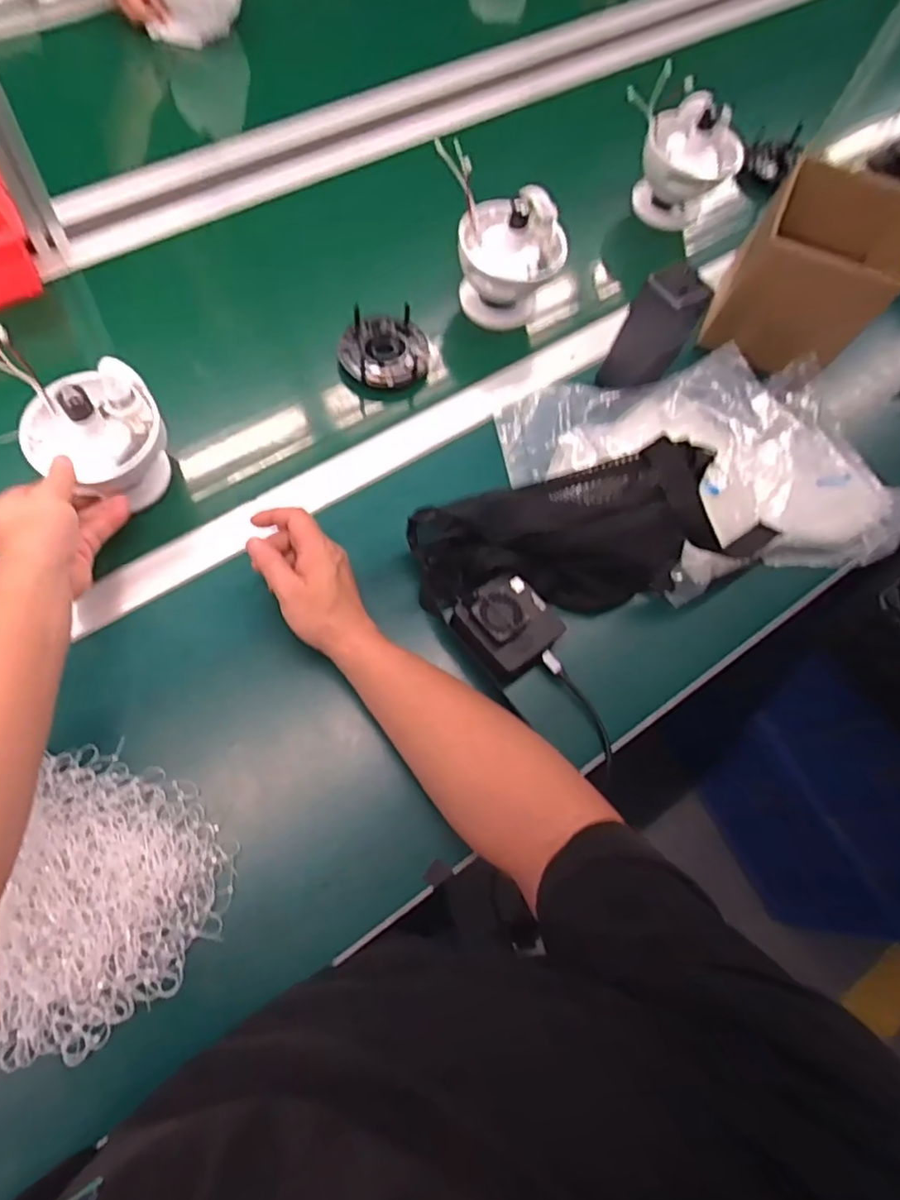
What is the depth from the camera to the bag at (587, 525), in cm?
54.0
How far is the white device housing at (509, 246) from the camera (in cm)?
66.4
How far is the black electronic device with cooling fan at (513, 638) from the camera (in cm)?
53.2
